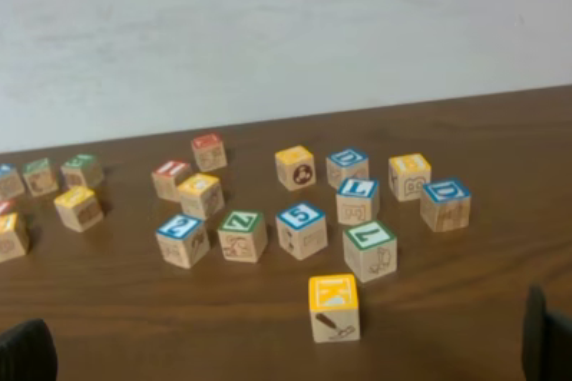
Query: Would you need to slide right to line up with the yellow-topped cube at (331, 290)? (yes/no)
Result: Yes
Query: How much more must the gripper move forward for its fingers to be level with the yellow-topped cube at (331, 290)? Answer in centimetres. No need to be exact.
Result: 17 centimeters
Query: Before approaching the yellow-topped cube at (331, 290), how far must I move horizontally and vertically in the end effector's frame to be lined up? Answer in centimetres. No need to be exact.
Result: Right by 3 centimeters and down by 11 centimeters
